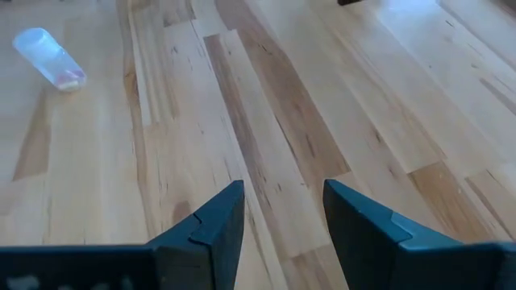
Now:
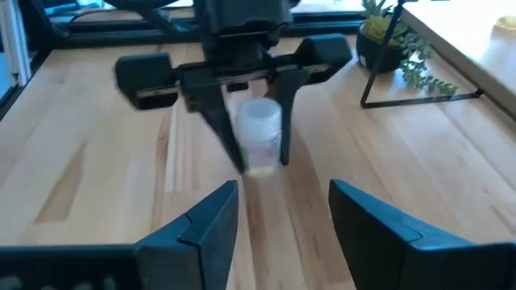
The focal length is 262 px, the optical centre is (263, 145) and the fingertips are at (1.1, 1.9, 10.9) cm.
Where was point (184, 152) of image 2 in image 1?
[155, 82]
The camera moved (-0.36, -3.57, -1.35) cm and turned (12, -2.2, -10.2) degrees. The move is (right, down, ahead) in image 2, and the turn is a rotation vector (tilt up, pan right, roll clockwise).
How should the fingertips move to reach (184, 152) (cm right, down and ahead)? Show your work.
Same point in image 1: (155, 82)
Lens distortion: small
With the camera's turn undone = (155, 82) rotated by (-12, 2.2, 10.2) degrees = (177, 122)
Disparity in y = 122 - 152 = -30 px
Pixels from centre = 122 - 145 = -23 px
Depth = (focal length × move down - pixels from centre × move ahead) / disparity = (262 × (-3.57) - (-23) × (-1.35)) / (-30) = (-935.34 - 31.05) / (-30) = -966.39 / (-30) = 32.2 cm
Right of the camera = (x - centre x) × depth / focal length = (184 - 263) × 32.2 / 262 = -9.7 cm
Down from the camera = (y - centre y) × depth / focal length = (152 - 145) × 32.2 / 262 = 0.9 cm
Offset = (right, down, depth) - fingertips = (-9.7, 0.9, 32.2) - (1.1, 1.9, 10.9) = (-10.8, -1.0, 21.3) cm
Would the fingertips close on that exact spot? no
